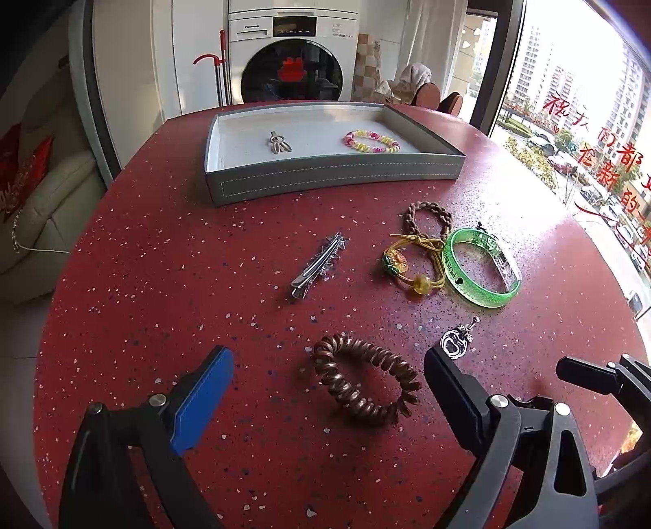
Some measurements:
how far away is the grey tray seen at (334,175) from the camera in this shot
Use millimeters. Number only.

224

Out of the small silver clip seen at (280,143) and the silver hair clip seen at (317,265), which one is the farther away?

small silver clip

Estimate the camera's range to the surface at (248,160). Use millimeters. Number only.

257

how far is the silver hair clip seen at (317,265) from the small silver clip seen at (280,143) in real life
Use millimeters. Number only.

203

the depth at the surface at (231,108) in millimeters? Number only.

411

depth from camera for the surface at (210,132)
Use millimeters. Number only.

243

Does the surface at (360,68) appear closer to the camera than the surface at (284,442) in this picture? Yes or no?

No

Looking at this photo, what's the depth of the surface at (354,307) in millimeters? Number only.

157

